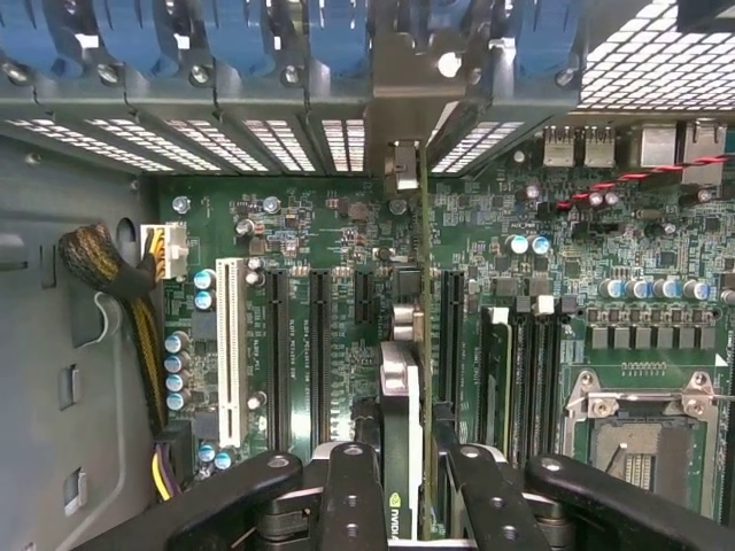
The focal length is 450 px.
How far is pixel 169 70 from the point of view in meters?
0.096

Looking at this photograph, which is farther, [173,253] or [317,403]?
[317,403]

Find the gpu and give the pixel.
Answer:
(425, 288)

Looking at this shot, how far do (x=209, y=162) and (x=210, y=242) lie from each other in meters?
0.046

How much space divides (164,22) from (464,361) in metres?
0.178

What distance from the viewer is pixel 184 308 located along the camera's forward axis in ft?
0.696

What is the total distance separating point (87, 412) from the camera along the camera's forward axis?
0.549 ft

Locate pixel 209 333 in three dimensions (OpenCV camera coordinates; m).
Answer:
(-0.073, 0.024, 0.210)

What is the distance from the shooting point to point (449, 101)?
0.103 m

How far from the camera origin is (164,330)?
21.2 centimetres

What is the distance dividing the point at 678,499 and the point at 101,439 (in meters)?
0.267

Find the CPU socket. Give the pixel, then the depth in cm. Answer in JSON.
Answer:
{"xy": [643, 436], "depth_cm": 21.9}

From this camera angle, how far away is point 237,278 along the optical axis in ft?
0.655

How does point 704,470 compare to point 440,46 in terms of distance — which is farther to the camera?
point 704,470

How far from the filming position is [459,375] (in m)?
0.215

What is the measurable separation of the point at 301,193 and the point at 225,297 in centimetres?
5.9

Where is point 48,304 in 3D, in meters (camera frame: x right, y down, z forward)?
(-0.104, 0.008, 0.146)

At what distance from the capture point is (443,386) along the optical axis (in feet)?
0.704

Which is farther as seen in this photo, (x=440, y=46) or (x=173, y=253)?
(x=173, y=253)
